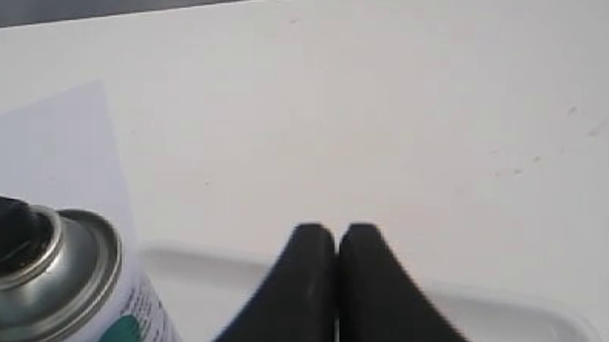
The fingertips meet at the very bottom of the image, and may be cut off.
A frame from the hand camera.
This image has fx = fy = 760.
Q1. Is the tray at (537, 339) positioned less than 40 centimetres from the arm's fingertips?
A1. Yes.

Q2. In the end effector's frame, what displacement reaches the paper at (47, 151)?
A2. 18.5 centimetres to the left, 13.1 centimetres down and 37.4 centimetres forward.

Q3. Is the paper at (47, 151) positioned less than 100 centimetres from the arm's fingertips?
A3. Yes.

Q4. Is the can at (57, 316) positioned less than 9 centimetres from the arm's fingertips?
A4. No.

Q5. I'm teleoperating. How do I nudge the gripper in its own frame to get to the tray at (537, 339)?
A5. 9.8 centimetres to the right, 14.7 centimetres down and 19.0 centimetres forward.

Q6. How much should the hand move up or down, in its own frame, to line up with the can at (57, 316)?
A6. 6.8 centimetres down.

